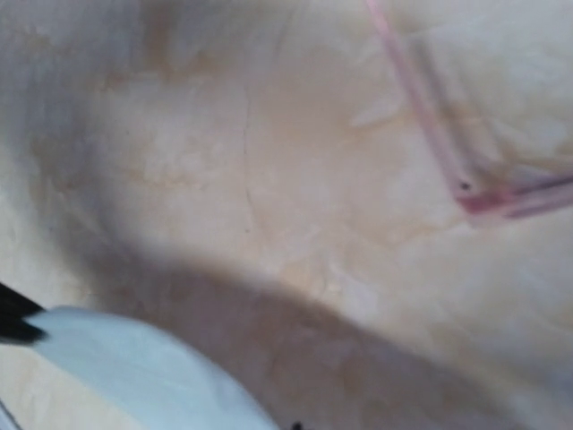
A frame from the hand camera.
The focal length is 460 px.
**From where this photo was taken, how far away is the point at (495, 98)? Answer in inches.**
About 5.5 inches

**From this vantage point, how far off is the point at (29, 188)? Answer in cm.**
About 23.0 centimeters

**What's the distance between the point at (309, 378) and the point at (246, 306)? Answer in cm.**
About 3.4 centimeters

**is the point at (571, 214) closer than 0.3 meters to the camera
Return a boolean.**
True

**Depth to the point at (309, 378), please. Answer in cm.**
About 14.8 centimeters

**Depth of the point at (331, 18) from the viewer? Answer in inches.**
About 6.7 inches

